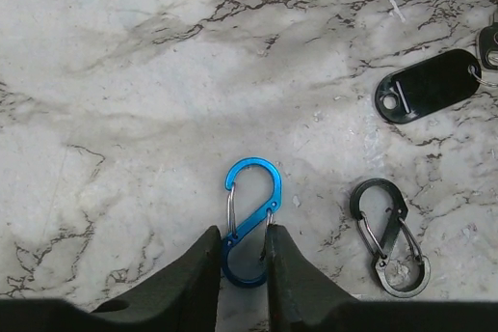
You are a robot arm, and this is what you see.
<question>A pointer held at the blue clip @ x=257, y=221 should indicate the dark clip @ x=391, y=237. Which way in the image does it aim horizontally, left or right?</question>
<answer>Right</answer>
<question>In 'from the camera, the dark clip @ x=391, y=237 is on the ___ of the blue clip @ x=257, y=221', which option is incorrect, right or left?</question>
<answer>Left</answer>
<question>Scanning this photo from bottom to top, which do you reach first, the black key tag @ x=430, y=86 or the blue clip @ x=257, y=221?</question>
<answer>The blue clip</answer>
<question>Which direction, right or left, do you sweep the black key tag @ x=430, y=86 to get it farther from the gripper, as the camera sees it?</question>
<answer>Right</answer>
